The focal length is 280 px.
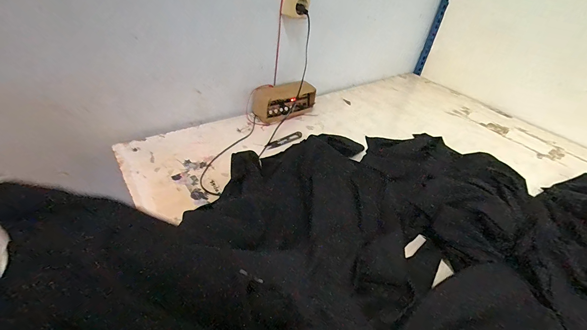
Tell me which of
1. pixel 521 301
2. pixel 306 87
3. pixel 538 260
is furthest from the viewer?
pixel 306 87

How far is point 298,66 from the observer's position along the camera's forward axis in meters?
0.802

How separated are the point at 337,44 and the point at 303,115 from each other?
28.2 centimetres

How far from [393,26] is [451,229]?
81.4cm

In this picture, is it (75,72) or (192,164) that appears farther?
(192,164)

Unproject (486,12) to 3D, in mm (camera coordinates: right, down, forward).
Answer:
(682, -539, 977)

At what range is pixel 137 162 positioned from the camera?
600mm

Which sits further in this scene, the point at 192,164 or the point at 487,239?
the point at 192,164

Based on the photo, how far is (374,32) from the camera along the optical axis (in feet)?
3.200

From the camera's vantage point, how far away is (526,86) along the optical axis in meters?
0.961

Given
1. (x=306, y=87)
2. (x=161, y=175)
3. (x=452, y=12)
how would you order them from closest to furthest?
(x=161, y=175)
(x=306, y=87)
(x=452, y=12)

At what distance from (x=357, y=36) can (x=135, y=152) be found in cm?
76.6

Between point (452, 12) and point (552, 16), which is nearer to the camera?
point (552, 16)

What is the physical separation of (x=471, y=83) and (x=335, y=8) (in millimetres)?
642

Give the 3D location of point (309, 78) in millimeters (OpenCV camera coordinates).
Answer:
(53, -285, 909)

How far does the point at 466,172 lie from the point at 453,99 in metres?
0.576

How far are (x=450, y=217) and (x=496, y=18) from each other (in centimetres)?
87.6

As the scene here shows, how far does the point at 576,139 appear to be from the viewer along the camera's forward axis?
36.04 inches

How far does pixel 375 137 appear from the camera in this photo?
2.615ft

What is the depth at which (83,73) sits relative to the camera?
0.422 meters

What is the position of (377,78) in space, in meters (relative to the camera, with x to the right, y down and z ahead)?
(0.344, -0.356, 1.132)

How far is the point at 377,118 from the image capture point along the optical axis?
0.892 metres

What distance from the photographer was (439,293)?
0.408 m
